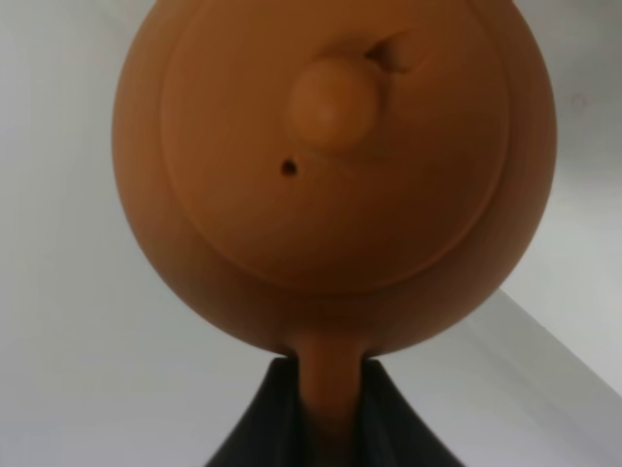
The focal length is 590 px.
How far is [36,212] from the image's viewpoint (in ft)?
1.146

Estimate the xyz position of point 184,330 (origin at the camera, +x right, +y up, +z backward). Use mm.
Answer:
(-75, -62, -363)

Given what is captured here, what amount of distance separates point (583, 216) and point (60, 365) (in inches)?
11.53

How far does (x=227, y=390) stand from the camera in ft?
1.206

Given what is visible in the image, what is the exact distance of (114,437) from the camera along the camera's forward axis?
14.23 inches

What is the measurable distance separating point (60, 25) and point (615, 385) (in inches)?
14.62

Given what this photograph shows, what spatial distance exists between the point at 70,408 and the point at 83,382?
0.057ft

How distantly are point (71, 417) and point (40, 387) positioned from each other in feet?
0.085

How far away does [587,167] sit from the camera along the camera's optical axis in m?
0.207

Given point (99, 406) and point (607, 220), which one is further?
point (99, 406)

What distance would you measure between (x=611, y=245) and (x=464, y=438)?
0.590ft

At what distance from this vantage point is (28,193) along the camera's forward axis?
13.74 inches

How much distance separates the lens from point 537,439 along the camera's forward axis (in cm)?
36.5

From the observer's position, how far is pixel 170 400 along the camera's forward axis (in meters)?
0.364

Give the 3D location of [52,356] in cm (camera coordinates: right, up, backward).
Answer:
(-15.0, -7.5, -35.1)

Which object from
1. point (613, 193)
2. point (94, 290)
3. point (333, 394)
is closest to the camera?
point (333, 394)

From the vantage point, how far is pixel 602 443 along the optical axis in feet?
1.180

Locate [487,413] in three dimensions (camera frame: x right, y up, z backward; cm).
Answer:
(11.0, -11.2, -36.4)

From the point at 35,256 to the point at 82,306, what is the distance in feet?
0.130

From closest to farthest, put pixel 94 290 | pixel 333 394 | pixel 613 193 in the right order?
pixel 333 394
pixel 613 193
pixel 94 290

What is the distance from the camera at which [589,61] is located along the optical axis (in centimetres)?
17.6

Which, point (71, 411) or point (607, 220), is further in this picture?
point (71, 411)
